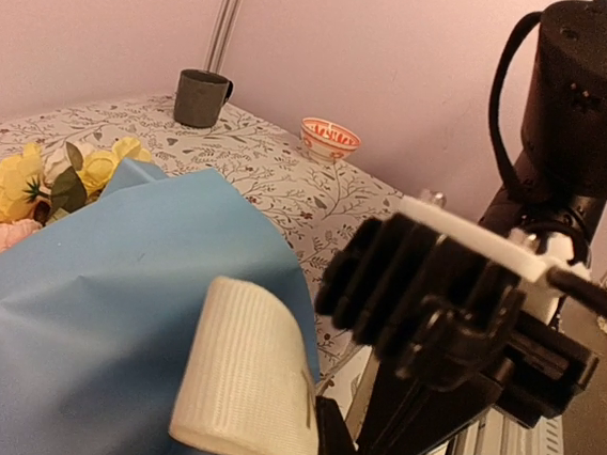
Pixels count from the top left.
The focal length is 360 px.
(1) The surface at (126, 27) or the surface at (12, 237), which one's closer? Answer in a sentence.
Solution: When the surface at (12, 237) and the surface at (126, 27) are compared by distance to the camera, the closer is the surface at (12, 237).
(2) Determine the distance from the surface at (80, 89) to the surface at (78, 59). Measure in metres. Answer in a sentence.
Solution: From the surface at (80, 89) to the surface at (78, 59) it is 0.059 metres.
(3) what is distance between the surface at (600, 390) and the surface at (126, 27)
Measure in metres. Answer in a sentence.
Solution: The straight-line distance between the surface at (600, 390) and the surface at (126, 27) is 0.983 metres.
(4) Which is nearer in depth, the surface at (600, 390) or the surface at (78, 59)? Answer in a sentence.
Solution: Between the surface at (78, 59) and the surface at (600, 390), the nearer to the camera turns out to be the surface at (600, 390).
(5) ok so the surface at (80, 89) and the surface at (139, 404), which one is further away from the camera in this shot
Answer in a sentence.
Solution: Checking the surface at (80, 89) against the surface at (139, 404), the farther from the camera turns out to be the surface at (80, 89).
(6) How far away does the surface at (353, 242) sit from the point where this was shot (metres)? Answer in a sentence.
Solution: The depth of the surface at (353, 242) is 0.067 metres.
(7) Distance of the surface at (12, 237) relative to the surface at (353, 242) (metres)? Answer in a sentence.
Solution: In the real scene, the surface at (353, 242) and the surface at (12, 237) are separated by 0.255 metres, point to point.
